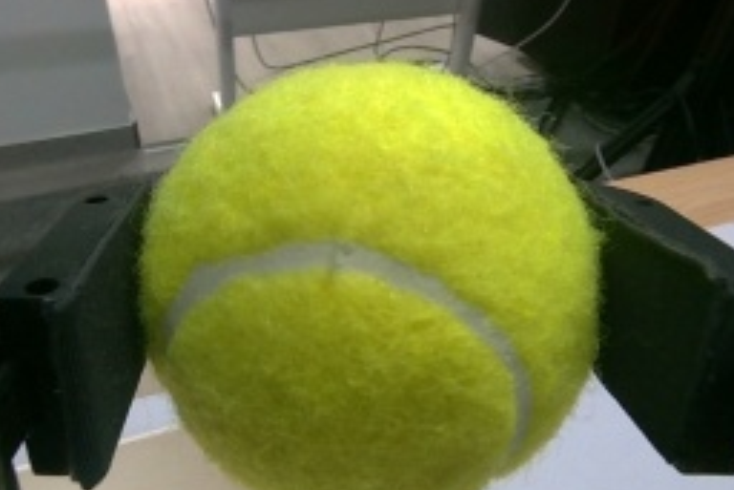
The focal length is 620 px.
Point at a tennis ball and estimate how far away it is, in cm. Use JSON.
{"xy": [368, 273], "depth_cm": 7.6}
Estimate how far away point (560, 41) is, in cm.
189.0
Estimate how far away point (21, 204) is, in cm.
157.0
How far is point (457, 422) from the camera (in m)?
0.080
